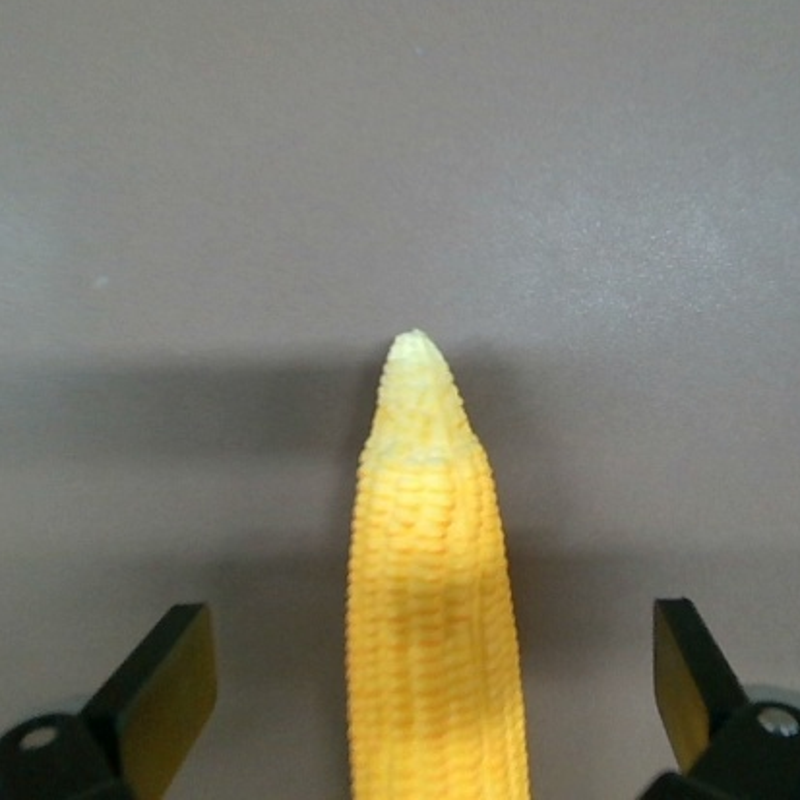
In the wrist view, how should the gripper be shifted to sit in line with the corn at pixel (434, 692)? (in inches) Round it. 0 left, then 1 down
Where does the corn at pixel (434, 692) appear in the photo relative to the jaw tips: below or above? below
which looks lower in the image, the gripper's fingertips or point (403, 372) the gripper's fingertips
